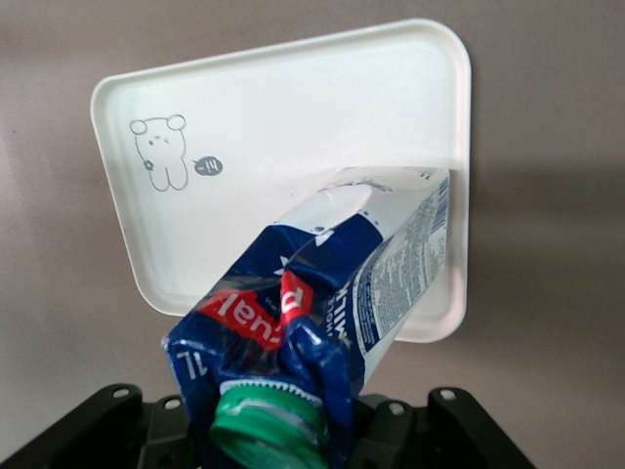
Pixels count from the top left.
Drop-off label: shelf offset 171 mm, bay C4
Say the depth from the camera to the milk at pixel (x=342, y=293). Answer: The milk at pixel (x=342, y=293) sits about 10.4 cm away.
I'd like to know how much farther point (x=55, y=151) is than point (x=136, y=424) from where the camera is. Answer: Around 26.8 cm, I think.
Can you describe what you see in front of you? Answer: I see a blue and white milk carton with red label areas and a green cap, held near my black gripper. Behind it is a white tray with rounded corners and a small cartoon animal drawn on it, on a plain brownish-grey surface.
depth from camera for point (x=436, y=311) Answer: It's about 28.1 cm away.
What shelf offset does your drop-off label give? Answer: 171 mm
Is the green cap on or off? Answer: The green cap is on.
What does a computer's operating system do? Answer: It manages the hardware and lets other programs run and share its resources.
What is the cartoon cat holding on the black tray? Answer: The tray is white rather than black, and its simple bear-like drawing isn't clearly holding anything.
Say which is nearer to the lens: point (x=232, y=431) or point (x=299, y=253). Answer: Point (x=232, y=431) is in front.
